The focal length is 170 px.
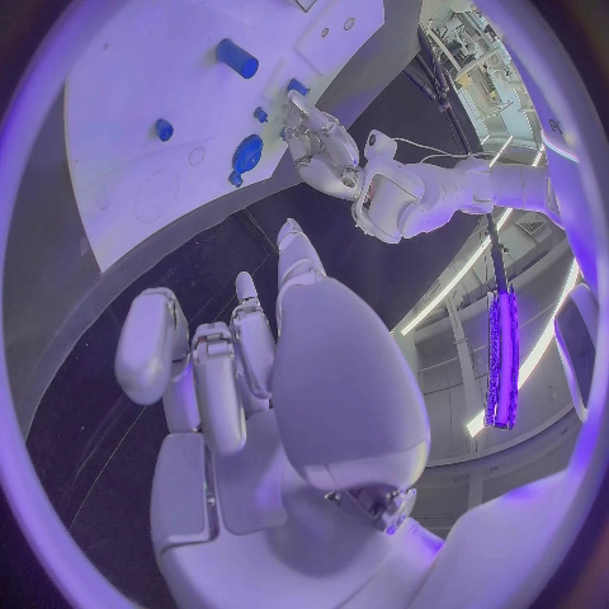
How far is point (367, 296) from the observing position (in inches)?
43.81

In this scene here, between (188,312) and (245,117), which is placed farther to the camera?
(188,312)

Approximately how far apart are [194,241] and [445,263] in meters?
1.63

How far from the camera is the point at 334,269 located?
1.08m

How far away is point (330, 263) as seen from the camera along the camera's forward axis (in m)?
1.07

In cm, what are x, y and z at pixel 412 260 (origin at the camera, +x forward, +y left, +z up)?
(99.8, -77.9, 23.7)

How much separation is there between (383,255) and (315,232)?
461 millimetres

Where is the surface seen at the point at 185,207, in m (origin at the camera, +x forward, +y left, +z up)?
(0.214, 0.174, 0.120)

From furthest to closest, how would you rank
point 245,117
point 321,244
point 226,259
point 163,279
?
1. point 321,244
2. point 226,259
3. point 163,279
4. point 245,117

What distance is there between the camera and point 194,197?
0.710ft

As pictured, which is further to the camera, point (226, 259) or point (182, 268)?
point (226, 259)

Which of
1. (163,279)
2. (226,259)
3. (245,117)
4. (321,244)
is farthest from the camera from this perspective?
(321,244)

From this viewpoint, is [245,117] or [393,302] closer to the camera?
[245,117]

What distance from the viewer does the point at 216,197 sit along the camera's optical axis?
0.27 metres

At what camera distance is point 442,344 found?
2.00m

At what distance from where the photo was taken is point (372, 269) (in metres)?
1.05

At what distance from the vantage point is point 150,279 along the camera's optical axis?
59.4 centimetres

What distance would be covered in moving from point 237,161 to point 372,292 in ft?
3.50

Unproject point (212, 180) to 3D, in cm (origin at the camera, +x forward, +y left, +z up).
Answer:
(22.5, 13.7, 15.7)

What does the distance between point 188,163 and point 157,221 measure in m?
0.08

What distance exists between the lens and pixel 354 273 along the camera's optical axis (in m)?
1.07

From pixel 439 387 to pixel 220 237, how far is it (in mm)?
3043

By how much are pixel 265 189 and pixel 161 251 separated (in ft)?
1.05
